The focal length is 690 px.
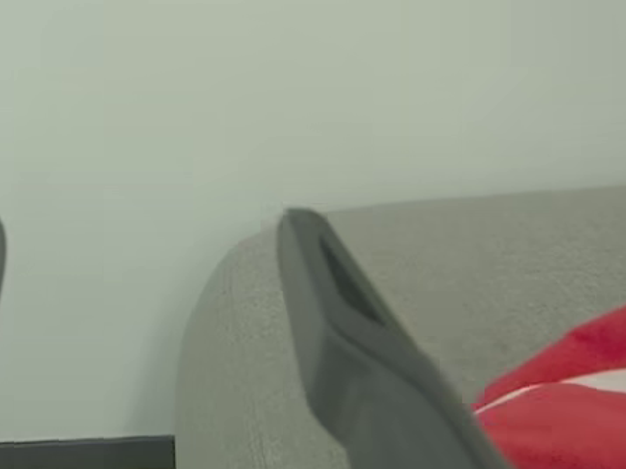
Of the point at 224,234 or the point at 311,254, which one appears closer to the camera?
the point at 311,254

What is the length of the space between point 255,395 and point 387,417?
26.0 cm

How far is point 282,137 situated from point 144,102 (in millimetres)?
95

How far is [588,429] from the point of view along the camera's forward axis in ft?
0.604

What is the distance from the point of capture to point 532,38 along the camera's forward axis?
1.535ft

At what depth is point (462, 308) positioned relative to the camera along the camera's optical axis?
350mm

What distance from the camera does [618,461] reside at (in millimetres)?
174

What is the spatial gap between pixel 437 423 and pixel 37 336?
523 mm

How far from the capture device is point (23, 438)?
1.982 feet

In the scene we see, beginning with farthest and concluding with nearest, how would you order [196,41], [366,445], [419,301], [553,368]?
1. [196,41]
2. [419,301]
3. [553,368]
4. [366,445]

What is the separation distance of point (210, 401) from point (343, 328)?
0.935 feet

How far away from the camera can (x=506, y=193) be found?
53.1 centimetres

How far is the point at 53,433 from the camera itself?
60.6cm

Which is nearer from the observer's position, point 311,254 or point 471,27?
point 311,254

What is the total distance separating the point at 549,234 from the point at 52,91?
11.77 inches

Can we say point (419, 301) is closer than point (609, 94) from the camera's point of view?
Yes

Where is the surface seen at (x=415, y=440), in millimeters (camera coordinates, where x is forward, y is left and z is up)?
(73, -9, -20)

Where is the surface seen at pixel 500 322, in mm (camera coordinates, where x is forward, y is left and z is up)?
(342, -79, -39)

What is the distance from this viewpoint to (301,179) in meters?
0.497

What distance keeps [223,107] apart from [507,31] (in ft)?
0.572

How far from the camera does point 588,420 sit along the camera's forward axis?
18.7cm

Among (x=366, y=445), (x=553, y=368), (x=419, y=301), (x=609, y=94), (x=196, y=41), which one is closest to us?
(x=366, y=445)

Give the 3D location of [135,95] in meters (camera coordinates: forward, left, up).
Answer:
(0.438, 0.111, 0.090)
